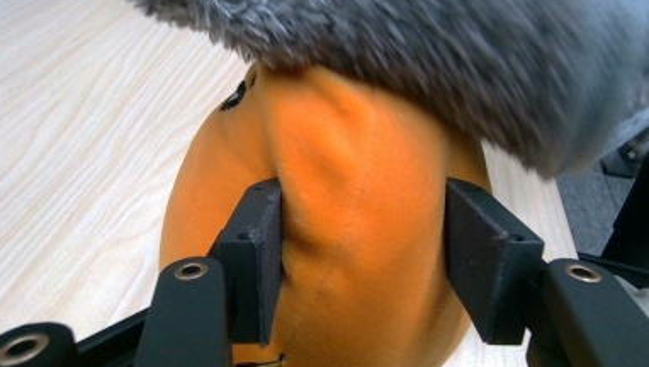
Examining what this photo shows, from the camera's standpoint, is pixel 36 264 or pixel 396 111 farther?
pixel 36 264

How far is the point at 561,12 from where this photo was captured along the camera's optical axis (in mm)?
87

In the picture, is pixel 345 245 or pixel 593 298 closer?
pixel 593 298

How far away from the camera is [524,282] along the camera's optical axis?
0.070 metres

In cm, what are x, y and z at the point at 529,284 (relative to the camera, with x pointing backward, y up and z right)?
(-6.9, -1.9, 3.9)

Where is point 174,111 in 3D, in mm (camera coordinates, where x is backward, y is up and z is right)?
(-288, 56, -117)

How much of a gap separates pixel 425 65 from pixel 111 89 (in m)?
0.307

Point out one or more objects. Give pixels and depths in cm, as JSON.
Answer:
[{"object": "grey cloth", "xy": [445, 55], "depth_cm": 8.2}, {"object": "orange toy", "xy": [344, 233], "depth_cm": 8.3}]

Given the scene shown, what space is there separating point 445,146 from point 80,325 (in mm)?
187

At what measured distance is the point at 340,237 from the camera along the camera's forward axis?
0.084 meters

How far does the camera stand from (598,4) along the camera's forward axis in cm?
8.7

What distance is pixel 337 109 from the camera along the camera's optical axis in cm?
8.7

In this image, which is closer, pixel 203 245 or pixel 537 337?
pixel 537 337

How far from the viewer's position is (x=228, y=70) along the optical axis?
32.6 centimetres

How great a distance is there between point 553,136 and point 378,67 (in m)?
0.053

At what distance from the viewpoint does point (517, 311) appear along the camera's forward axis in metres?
0.072

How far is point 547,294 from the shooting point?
0.063 metres
